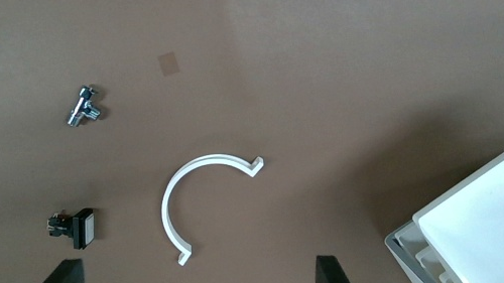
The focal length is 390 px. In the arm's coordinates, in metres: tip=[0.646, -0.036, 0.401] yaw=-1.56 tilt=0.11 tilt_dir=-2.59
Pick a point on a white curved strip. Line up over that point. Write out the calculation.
White curved strip: at (249, 168)
Where the gripper would land: (203, 109)
Error right in the image ~ 0.064 m
Error up in the image ~ -0.086 m
Image right, in the arm's axes = (cos(yaw), sin(yaw)) = (cos(-1.56), sin(-1.56)) = (0.011, -1.000)
Image up, in the arm's axes = (-sin(yaw), cos(yaw)) = (1.000, 0.011)
Move = error right * image right + error up * image up = 0.064 * (0.011, -1.000) + (-0.086) * (1.000, 0.011) = (-0.085, -0.065) m
Target = tip + move = (0.646, -0.036) + (-0.085, -0.065) = (0.561, -0.101) m
Length of the move = sqrt((-0.085)**2 + (-0.065)**2) = 0.107 m
Lined up before moving (within 0.02 m)? 0.107 >= 0.02, so no
